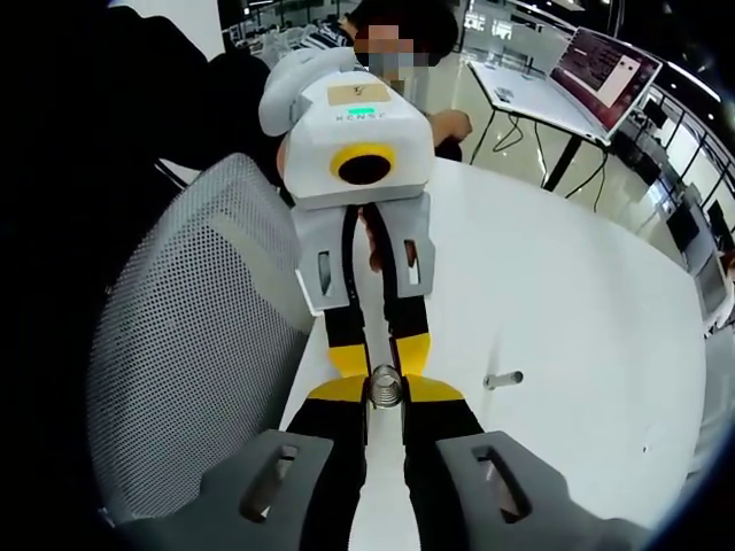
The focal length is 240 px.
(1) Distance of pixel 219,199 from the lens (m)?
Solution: roughly 0.161 meters
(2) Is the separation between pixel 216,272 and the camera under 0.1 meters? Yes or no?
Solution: no
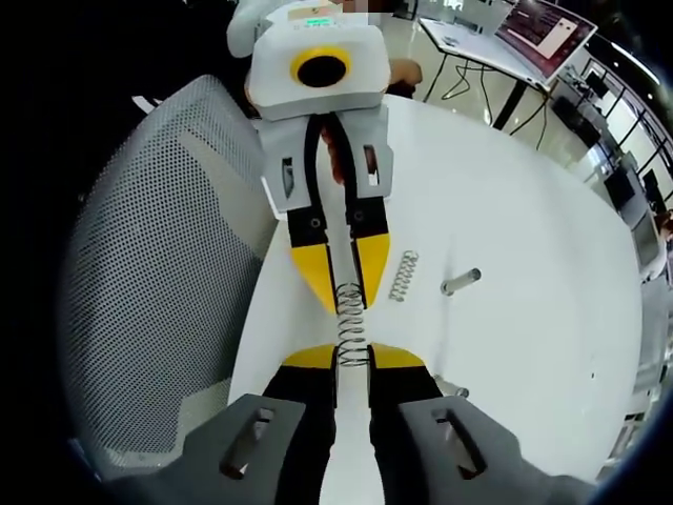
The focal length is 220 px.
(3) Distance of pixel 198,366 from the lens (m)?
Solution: roughly 0.173 meters
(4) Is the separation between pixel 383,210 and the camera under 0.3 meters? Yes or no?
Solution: yes
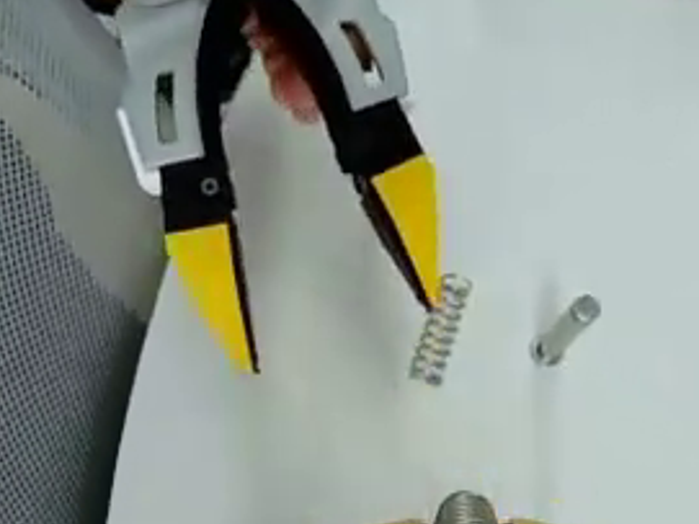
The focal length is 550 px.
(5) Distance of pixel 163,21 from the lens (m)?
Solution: roughly 0.165 meters
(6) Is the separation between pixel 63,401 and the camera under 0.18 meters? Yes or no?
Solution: no
